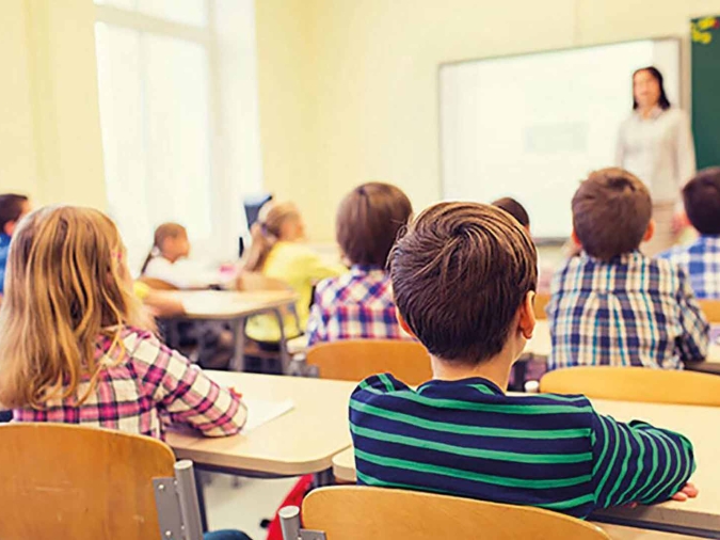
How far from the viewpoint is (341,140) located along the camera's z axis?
6477mm

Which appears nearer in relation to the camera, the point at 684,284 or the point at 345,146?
the point at 684,284

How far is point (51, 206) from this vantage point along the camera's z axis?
169 centimetres

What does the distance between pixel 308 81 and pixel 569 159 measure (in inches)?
83.7

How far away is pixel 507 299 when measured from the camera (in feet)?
3.57

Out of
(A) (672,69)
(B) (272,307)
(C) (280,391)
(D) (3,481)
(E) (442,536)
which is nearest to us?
(E) (442,536)

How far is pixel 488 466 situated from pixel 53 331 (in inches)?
36.3

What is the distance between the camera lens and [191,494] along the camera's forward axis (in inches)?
51.1

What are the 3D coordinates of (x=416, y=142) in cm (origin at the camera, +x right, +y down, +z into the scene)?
(42, -94, 618)

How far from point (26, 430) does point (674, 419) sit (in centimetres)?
114

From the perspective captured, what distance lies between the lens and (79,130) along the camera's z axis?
14.8 ft

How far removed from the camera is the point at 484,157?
19.5 feet

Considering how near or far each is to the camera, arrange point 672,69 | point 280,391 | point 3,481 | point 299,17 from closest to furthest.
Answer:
point 3,481
point 280,391
point 672,69
point 299,17

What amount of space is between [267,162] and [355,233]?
3.72m

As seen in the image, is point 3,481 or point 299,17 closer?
point 3,481

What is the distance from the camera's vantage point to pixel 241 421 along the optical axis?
5.41 ft

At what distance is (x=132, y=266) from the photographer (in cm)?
527

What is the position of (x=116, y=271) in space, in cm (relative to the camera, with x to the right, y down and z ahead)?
(-48, 0, 167)

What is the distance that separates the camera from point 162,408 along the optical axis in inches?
65.2

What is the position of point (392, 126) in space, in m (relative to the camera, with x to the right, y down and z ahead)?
(0.24, -1.07, 6.27)

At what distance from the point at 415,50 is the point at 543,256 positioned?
5.75ft

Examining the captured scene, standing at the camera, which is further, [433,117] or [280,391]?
[433,117]

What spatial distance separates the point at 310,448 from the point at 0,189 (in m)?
3.16
